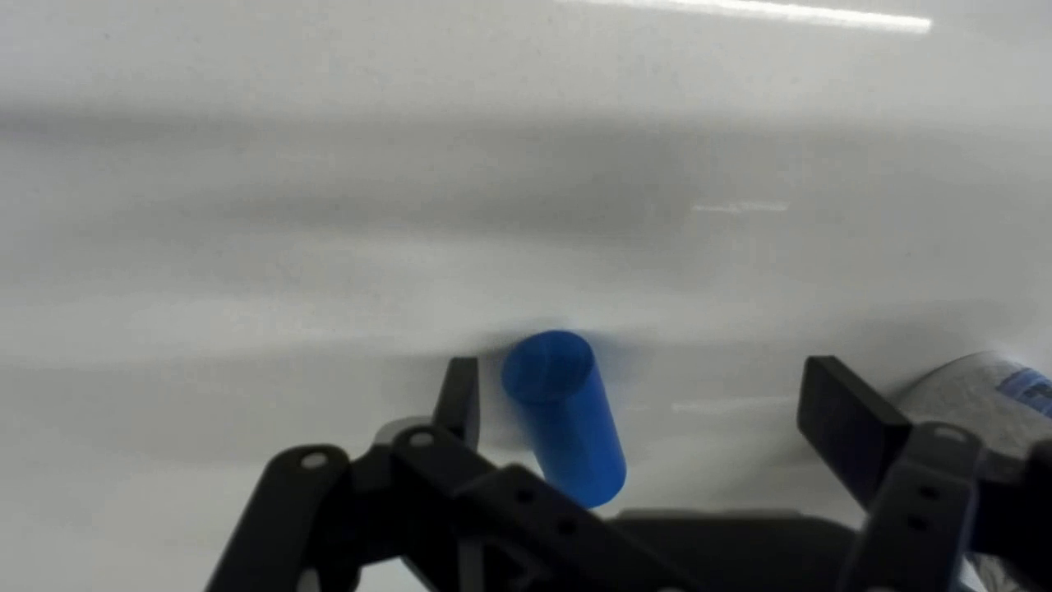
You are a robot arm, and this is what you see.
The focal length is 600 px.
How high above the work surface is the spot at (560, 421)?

3.5 centimeters

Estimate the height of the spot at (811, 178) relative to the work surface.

0.0 centimeters

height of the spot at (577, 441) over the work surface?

3.6 centimeters

